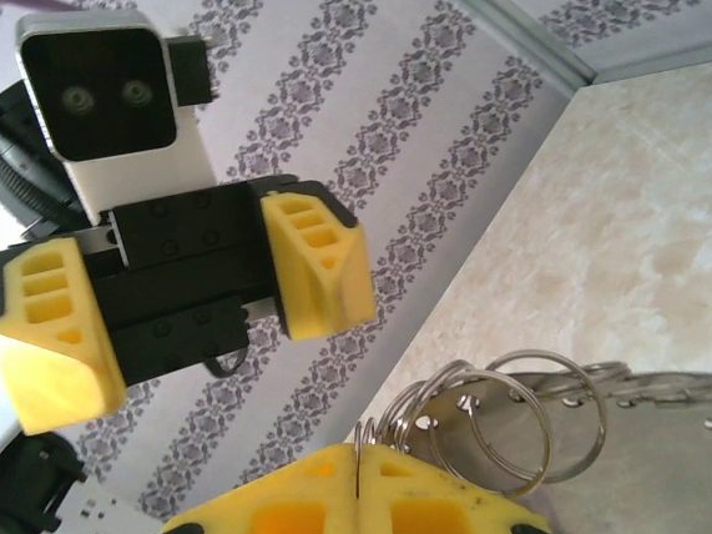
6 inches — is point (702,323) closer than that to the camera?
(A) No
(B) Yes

A

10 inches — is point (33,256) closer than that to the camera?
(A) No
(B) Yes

B

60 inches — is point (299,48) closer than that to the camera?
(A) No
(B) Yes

B

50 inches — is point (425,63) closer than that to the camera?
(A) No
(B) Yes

B

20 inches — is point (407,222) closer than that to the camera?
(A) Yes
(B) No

B

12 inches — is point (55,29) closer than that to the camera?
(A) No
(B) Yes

B

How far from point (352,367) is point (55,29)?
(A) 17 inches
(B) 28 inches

B

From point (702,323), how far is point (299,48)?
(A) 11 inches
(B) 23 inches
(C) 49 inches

B

